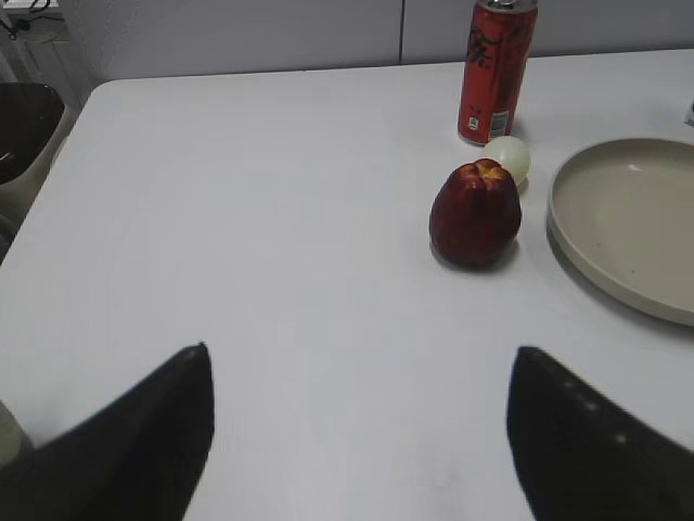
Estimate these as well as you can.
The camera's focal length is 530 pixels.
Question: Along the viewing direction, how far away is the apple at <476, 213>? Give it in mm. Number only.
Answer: 418

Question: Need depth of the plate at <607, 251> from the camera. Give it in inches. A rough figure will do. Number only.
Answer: 18

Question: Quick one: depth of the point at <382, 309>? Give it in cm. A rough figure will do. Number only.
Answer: 43

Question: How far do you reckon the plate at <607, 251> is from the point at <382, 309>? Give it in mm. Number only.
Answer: 203

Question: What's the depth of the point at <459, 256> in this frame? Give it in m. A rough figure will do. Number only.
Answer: 0.45

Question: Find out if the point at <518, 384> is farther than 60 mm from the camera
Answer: yep

